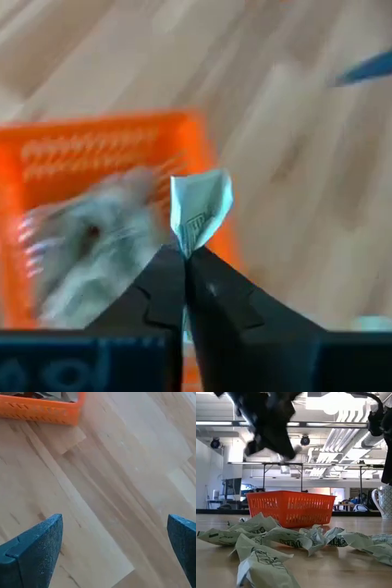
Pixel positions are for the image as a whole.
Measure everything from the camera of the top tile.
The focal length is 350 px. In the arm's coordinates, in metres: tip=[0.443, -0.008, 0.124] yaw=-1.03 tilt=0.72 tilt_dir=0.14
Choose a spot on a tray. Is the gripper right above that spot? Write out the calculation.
Tray: at (88, 140)
Going straight down, the gripper lands at: (110, 284)
Gap right in the picture ~ -0.023 m
Gap up in the picture ~ 0.074 m
Picture right, in the arm's axes = (cos(yaw), sin(yaw)) = (cos(-1.03), sin(-1.03)) = (0.515, -0.857)
Picture up, in the arm's axes = (-sin(yaw), cos(yaw)) = (0.857, 0.515)
Move = gap right * picture right + gap up * picture up = -0.023 * (0.515, -0.857) + 0.074 * (0.857, 0.515) = (0.052, 0.058) m
Goal = tip + move = (0.443, -0.008) + (0.052, 0.058) = (0.495, 0.050) m
Length of the move = sqrt(0.052**2 + 0.058**2) = 0.078 m
Lined up (within 0.02 m)? 0.078 >= 0.02, so no
